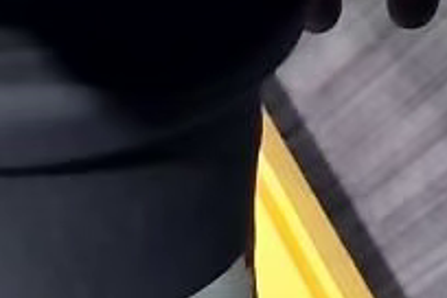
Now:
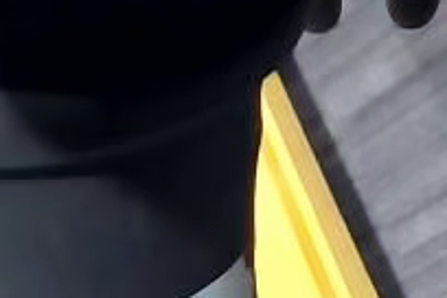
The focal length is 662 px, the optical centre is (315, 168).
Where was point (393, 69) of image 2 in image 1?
[352, 39]
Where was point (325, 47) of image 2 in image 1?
hidden
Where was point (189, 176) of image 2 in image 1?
on the gripper
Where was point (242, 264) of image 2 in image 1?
on the gripper
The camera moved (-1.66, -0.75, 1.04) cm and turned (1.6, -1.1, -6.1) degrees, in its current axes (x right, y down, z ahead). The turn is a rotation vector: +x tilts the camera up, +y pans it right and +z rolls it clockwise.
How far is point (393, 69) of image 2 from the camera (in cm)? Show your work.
Same point in image 1: (352, 39)
Lens distortion: small
Without the rotation = (352, 39) rotated by (-1.6, 1.1, 6.1) degrees = (377, 63)
Parallax in x = 377 - 393 = -16 px
Pixels from centre = 377 - 315 = 62 px
Depth = (focal length * move right - pixels from centre * move ahead) / parallax = (662 * (-1.66) - 62 * 1.04) / (-16) = (-1098.92 - 64.48) / (-16) = -1163.4 / (-16) = 72.7 cm
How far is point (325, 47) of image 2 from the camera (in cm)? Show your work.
Same point in image 1: hidden, so can't triangulate
Depth by eye: about 77.5 cm
